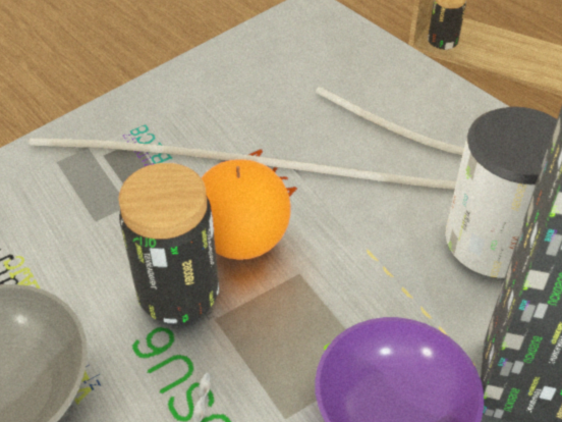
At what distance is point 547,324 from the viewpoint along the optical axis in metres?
0.44

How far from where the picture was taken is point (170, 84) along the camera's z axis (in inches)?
29.46

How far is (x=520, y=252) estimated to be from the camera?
45.7 cm

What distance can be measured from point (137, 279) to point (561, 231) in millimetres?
282

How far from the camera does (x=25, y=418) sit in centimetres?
52.2

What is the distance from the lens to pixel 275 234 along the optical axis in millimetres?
580

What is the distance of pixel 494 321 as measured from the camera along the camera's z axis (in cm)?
52.3

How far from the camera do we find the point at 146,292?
548mm

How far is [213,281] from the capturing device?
1.846 ft

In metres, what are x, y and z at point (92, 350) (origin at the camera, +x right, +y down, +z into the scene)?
(-0.131, 0.097, 0.560)

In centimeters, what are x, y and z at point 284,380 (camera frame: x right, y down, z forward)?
(0.2, 11.4, 54.4)
